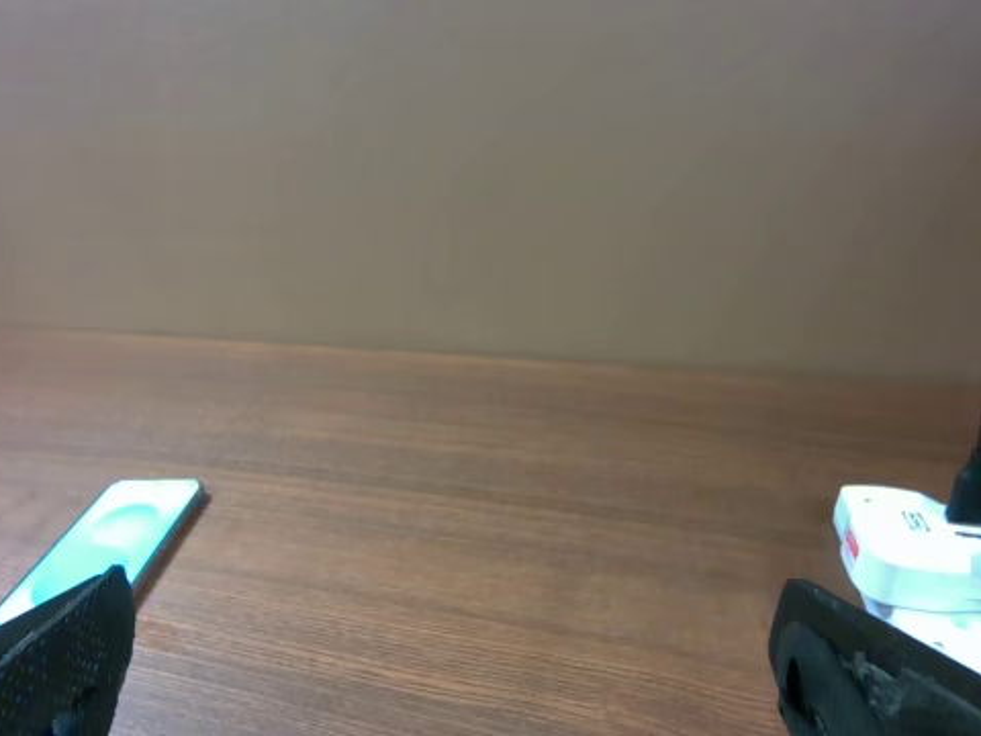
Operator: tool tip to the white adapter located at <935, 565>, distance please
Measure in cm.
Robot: 29.4 cm
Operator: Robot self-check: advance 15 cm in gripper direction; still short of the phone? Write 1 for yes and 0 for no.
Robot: 1
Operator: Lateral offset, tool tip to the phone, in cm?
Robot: left by 20.4 cm
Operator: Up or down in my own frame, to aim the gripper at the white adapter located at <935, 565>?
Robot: down
